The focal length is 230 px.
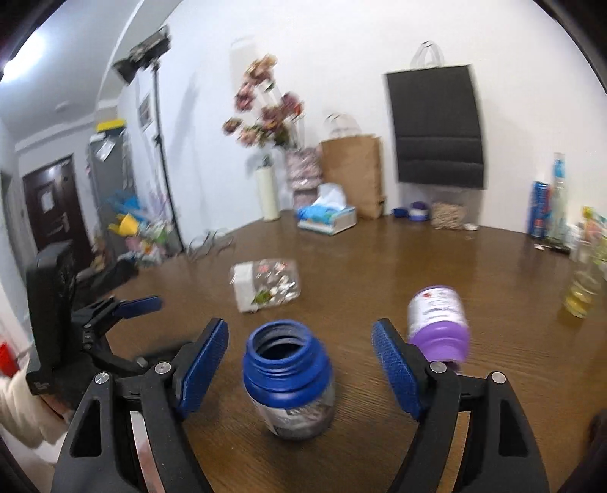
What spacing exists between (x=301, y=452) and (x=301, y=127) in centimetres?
86.0

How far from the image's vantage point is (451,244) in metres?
0.46

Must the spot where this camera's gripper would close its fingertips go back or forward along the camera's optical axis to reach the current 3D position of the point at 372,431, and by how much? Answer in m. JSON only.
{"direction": "forward", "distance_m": 0.020}

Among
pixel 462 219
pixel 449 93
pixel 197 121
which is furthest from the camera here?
pixel 197 121

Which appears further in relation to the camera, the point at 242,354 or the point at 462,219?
the point at 462,219

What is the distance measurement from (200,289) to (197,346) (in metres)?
0.36

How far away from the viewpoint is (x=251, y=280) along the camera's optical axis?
1.016 ft

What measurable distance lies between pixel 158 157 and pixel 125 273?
3.804 feet

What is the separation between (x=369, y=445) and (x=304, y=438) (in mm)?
55

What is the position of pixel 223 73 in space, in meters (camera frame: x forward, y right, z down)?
(0.888, -0.397, -0.958)

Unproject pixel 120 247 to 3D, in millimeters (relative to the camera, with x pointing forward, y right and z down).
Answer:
(2145, -2113, -116)

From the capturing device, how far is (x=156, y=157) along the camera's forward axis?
1.62 m

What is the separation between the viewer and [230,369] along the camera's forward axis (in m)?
0.24

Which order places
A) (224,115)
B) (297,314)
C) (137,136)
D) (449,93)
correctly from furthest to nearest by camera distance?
(137,136) → (224,115) → (449,93) → (297,314)

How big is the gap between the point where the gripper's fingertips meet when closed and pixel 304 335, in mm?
21

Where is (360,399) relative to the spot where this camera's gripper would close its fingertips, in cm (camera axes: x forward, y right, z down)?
(5.5, 5.6, 9.7)

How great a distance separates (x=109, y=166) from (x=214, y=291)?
8.913ft

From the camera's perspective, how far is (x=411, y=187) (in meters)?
0.67

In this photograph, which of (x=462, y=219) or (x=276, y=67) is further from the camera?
(x=276, y=67)

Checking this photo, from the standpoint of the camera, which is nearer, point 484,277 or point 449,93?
point 484,277

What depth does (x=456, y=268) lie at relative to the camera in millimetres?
367

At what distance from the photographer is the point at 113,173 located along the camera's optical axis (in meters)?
1.92

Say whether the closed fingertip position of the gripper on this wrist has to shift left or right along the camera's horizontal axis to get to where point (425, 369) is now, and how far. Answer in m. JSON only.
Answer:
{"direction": "right", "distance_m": 0.046}

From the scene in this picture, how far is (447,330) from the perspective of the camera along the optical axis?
0.551 feet

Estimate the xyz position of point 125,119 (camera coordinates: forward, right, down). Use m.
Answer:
(1.861, -2.115, -1.670)

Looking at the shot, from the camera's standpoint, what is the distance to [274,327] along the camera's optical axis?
6.07 inches

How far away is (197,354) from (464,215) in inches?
26.78
